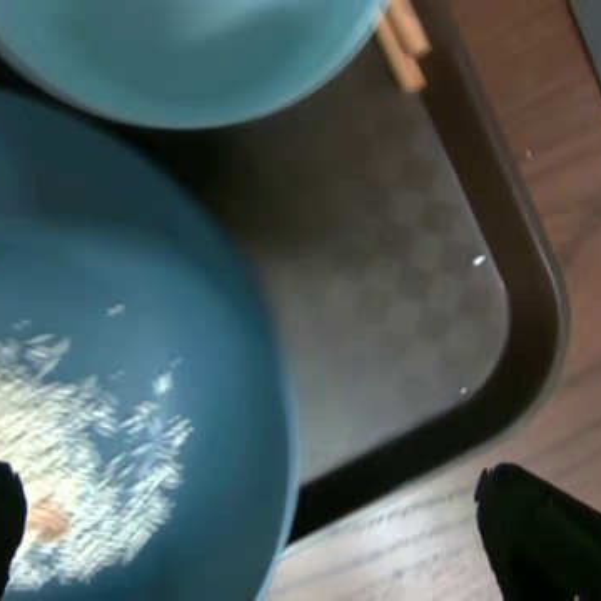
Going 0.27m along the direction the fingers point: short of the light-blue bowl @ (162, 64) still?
no

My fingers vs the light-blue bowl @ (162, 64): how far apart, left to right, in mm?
It's 29mm left.

